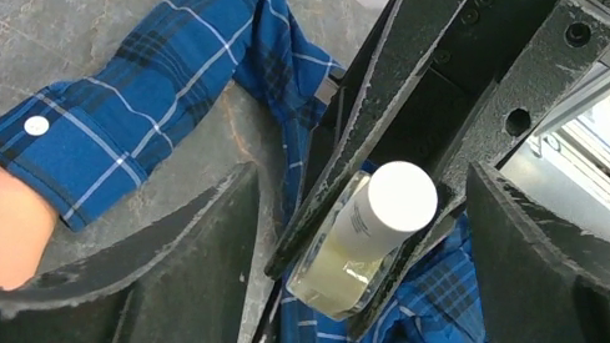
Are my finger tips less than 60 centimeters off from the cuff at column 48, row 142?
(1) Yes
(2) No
1
